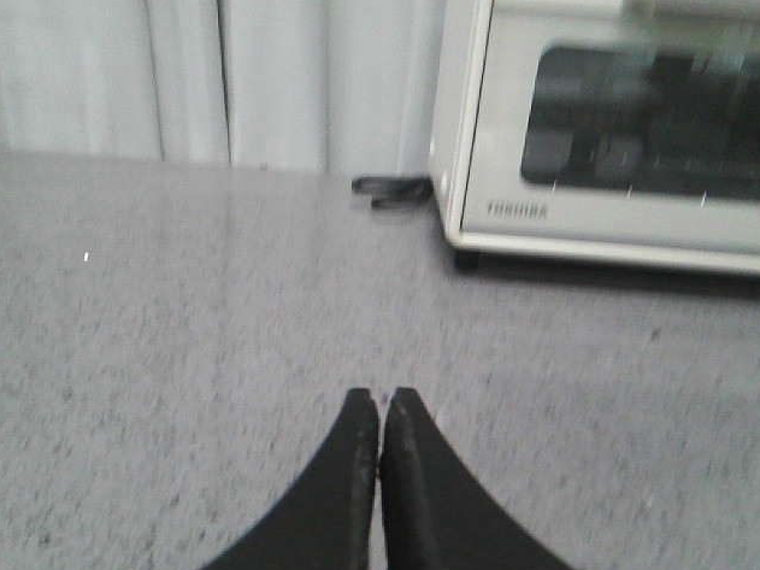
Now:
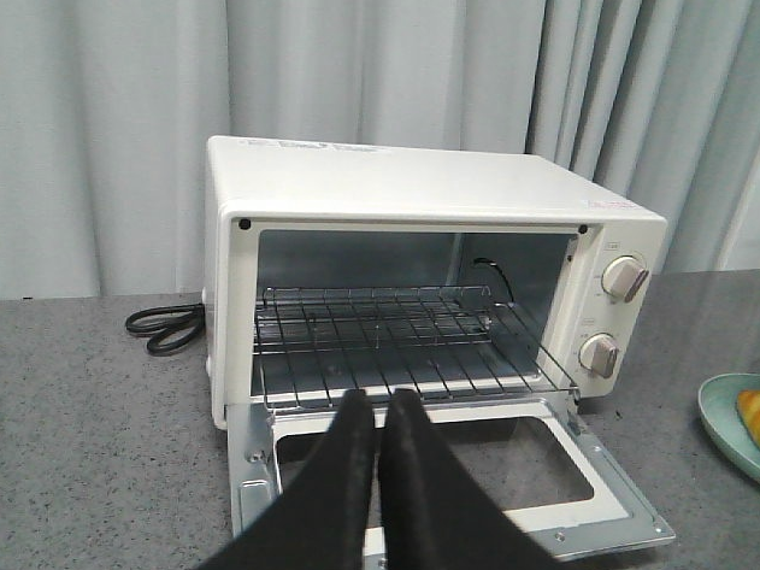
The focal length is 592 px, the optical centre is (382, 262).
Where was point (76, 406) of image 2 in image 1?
[307, 233]
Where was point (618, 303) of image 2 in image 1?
out of view
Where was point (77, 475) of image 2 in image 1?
[310, 273]
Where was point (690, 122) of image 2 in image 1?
out of view
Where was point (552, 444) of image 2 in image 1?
out of view
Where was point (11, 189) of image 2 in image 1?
[260, 54]
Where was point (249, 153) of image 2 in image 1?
out of view
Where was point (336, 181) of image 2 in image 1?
out of view
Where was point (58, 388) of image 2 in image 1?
[291, 221]
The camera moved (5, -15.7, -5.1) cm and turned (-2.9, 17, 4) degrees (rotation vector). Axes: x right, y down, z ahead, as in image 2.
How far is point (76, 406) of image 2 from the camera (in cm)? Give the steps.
Match in image 1: (307, 233)
Lens distortion: small
With the camera's turn undone = (307, 233) rotated by (2.9, -17, -4) degrees = (112, 211)
Shift in y = 211 − 406 = -195 px
Pixels from centre = 211 − 262 = -51 px
Depth = (focal length × move down − pixels from centre × move ahead) / shift = (592 × (-15.7) − (-51) × (-5.1)) / (-195) = (-9294.4 − 260.1) / (-195) = -9554.5 / (-195) = 49.0 cm
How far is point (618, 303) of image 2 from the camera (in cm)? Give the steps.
Match in image 1: out of view, so can't triangulate
Depth by eye ≈ 50.8 cm
